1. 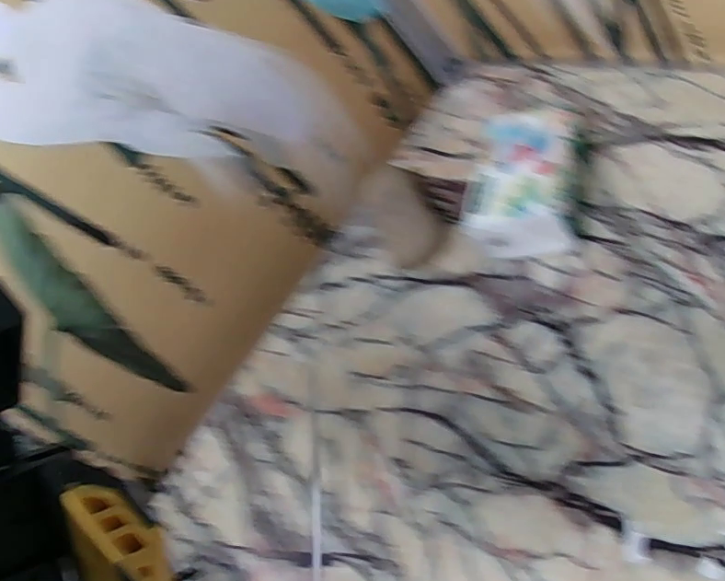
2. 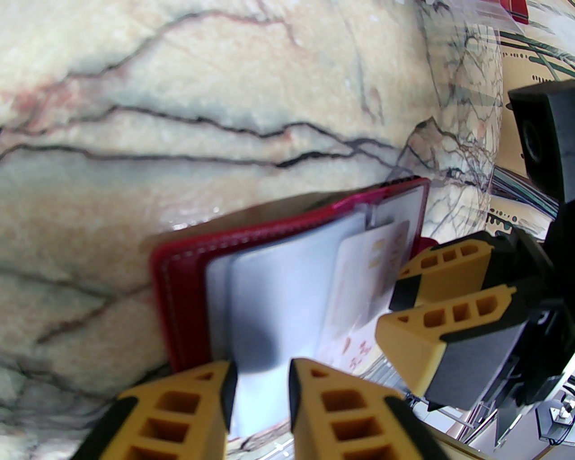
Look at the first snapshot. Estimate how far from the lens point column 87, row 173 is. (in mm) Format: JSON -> {"answer_mm": 629}
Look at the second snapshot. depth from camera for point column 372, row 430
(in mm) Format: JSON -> {"answer_mm": 52}
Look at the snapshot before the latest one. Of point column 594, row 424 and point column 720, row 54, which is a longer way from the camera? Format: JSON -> {"answer": "point column 720, row 54"}
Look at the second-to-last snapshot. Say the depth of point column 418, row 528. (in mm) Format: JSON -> {"answer_mm": 448}
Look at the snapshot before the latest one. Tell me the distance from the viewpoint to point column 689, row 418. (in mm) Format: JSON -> {"answer_mm": 362}
